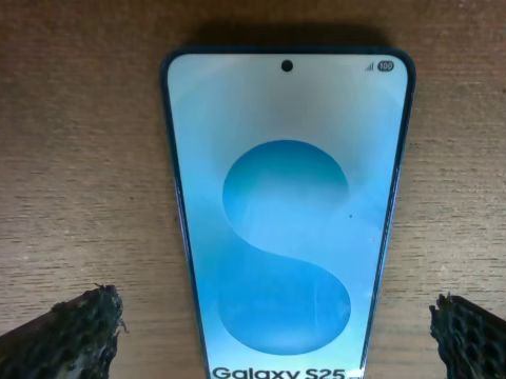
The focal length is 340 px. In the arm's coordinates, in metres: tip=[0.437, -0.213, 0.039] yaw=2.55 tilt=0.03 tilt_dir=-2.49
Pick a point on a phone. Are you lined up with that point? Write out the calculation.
Phone: pixel (287, 116)
Spot straight below the gripper: (280, 242)
Offset right in the picture ~ 0.001 m
Offset up in the picture ~ 0.047 m
Picture right, in the arm's axes = (cos(yaw), sin(yaw)) = (cos(2.55), sin(2.55)) = (-0.830, 0.558)
Picture up, in the arm's axes = (-sin(yaw), cos(yaw)) = (-0.558, -0.830)
Move = offset right * picture right + offset up * picture up = 0.001 * (-0.830, 0.558) + 0.047 * (-0.558, -0.830) = (-0.027, -0.038) m
Target = tip + move = (0.437, -0.213) + (-0.027, -0.038) = (0.410, -0.251) m
Distance to move = sqrt((-0.027)**2 + (-0.038)**2) = 0.047 m
Lined up (within 0.02 m)? 0.047 >= 0.02, so no
